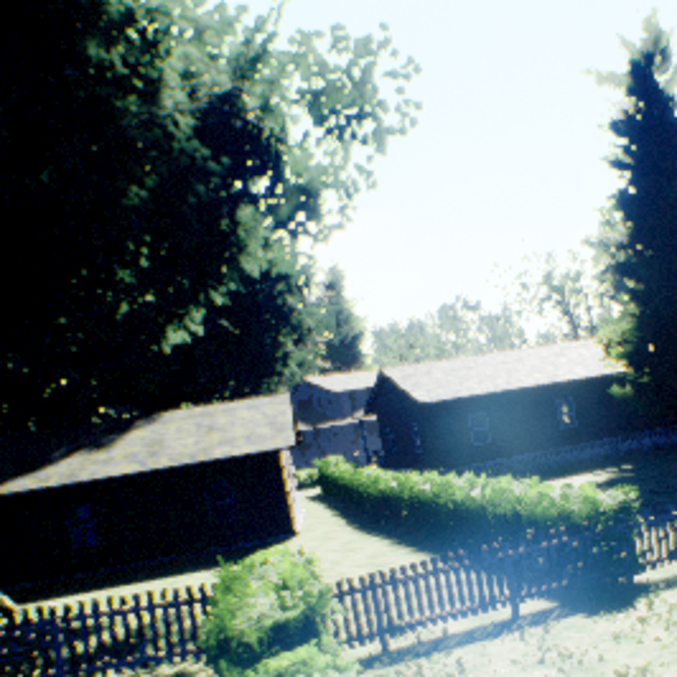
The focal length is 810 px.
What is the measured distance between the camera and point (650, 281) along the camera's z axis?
3824cm

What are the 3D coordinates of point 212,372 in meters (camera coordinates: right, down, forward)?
(-7.94, 2.69, 57.36)

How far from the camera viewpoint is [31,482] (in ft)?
104

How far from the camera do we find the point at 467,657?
1208 cm

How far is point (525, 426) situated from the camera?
136 feet

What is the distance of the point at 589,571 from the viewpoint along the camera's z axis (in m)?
14.8

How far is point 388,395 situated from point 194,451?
17037 millimetres

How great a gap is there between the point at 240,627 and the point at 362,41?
72.7ft

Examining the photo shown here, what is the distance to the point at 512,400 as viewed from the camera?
136ft

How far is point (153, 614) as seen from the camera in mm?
13001

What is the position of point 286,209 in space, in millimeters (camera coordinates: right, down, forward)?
(-1401, -3833, 28287)

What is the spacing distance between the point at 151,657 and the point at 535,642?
20.0 feet

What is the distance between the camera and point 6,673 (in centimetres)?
1251

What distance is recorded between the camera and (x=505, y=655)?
11.8 m

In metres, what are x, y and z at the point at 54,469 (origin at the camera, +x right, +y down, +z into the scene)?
(-10.30, 5.15, 32.55)

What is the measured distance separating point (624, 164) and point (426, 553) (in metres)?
25.8
